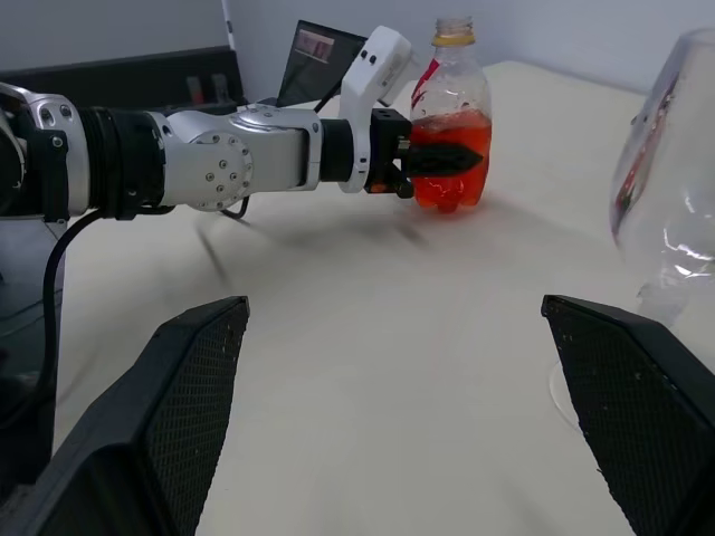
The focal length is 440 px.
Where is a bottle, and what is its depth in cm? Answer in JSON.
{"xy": [453, 98], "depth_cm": 32.4}
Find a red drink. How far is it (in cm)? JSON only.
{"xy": [445, 188], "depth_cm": 35.8}
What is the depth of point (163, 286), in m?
0.32
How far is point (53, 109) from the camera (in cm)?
22.6
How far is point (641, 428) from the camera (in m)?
0.07
